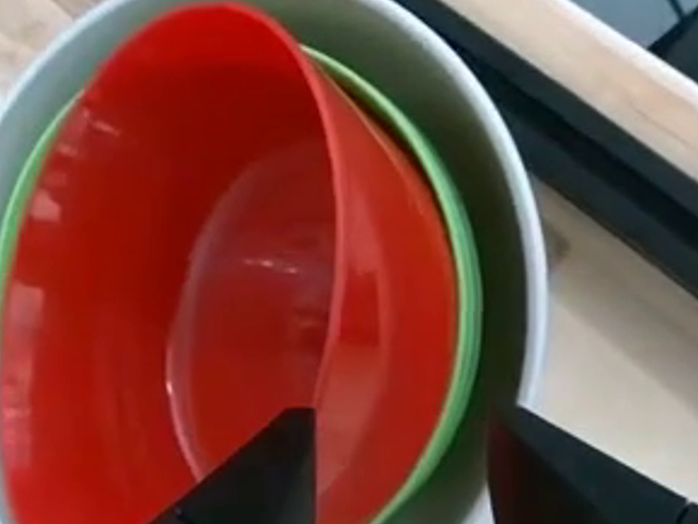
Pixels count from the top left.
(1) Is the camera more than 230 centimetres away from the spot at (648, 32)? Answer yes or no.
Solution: no
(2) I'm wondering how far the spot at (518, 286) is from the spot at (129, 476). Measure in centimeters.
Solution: 10.1 centimetres
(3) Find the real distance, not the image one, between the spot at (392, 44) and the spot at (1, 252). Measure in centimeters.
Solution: 10.7 centimetres
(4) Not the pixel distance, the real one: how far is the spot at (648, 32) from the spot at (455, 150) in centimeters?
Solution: 98.2 centimetres
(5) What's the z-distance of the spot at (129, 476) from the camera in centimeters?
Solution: 18.1 centimetres
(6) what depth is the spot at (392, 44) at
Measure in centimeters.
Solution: 16.0 centimetres
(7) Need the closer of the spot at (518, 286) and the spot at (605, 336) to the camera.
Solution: the spot at (518, 286)
